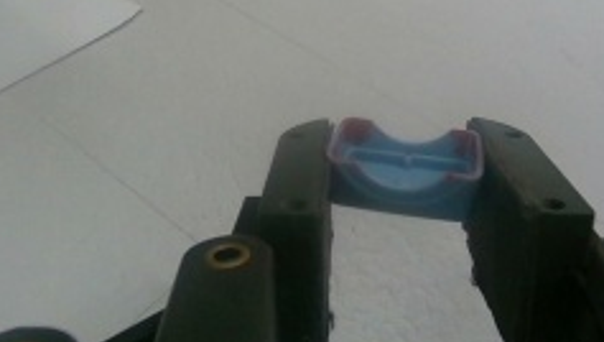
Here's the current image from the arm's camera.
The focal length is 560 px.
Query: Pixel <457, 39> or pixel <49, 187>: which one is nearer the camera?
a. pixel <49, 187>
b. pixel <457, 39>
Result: a
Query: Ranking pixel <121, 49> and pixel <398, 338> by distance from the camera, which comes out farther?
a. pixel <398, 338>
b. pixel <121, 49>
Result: b
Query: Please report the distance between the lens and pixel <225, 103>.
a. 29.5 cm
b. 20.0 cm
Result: b
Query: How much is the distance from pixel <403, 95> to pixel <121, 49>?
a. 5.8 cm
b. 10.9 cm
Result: b
